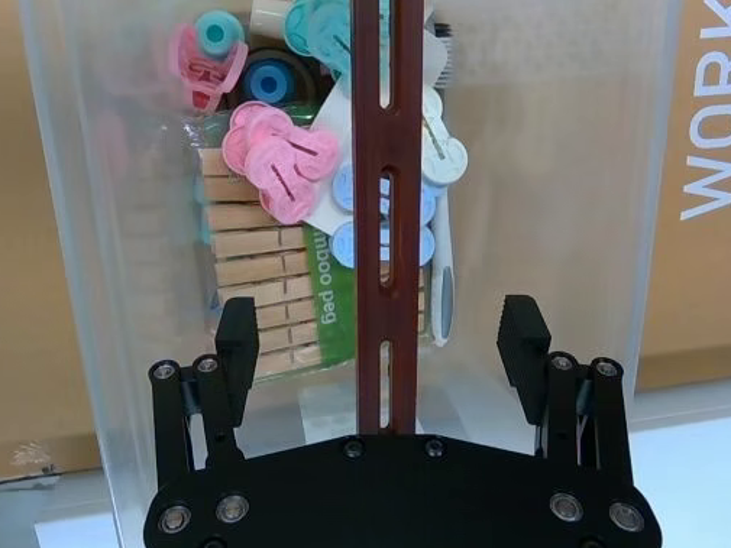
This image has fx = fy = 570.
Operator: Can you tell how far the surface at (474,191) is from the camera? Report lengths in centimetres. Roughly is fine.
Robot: about 35 cm
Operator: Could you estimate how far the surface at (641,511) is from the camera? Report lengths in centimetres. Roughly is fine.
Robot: about 11 cm
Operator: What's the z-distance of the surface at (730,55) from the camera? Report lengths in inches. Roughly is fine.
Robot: about 14 in
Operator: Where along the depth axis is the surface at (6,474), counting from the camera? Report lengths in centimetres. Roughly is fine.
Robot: about 36 cm
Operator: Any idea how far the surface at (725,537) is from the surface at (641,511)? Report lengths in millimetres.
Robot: about 407 mm
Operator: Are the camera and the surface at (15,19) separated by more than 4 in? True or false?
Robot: true
